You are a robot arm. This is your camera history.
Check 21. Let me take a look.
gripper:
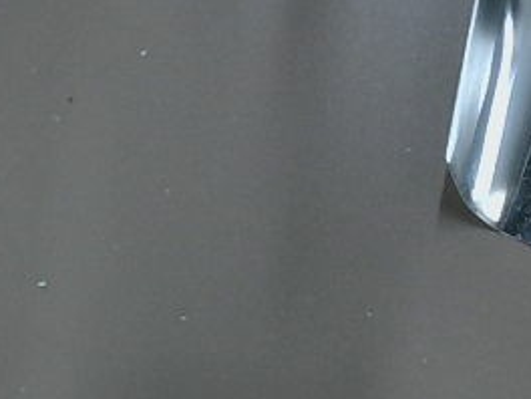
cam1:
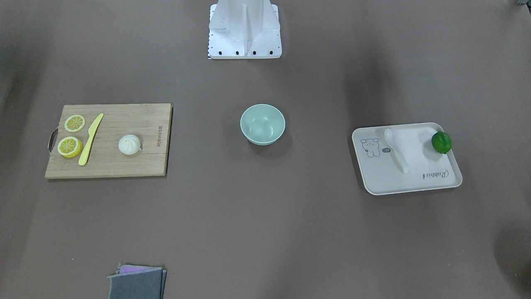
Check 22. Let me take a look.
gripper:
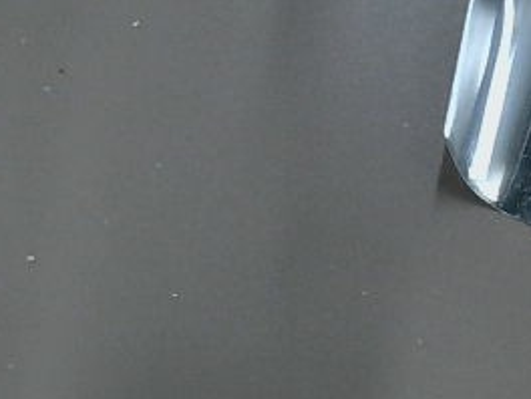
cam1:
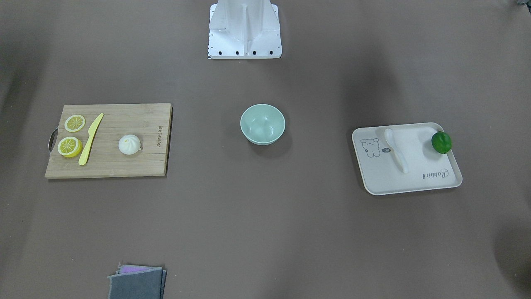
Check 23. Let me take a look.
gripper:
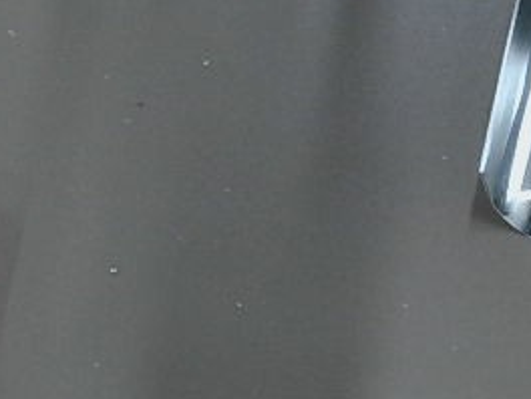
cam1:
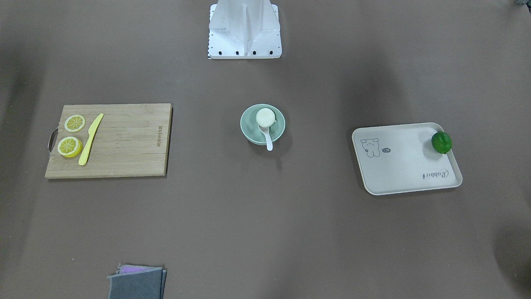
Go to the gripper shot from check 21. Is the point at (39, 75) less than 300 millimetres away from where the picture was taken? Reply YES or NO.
NO
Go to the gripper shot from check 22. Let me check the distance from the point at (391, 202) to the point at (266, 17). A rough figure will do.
about 84 millimetres
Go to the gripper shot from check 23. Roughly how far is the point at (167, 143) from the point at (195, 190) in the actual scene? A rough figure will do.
about 23 millimetres
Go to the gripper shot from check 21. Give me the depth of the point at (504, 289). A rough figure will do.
about 333 millimetres
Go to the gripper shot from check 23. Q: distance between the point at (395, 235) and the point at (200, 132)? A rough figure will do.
about 93 millimetres
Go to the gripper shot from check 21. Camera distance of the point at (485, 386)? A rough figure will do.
about 328 millimetres
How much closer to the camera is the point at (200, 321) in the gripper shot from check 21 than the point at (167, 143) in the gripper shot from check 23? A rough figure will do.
55 millimetres
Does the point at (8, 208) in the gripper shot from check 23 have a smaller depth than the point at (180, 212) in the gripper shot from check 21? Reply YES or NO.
NO
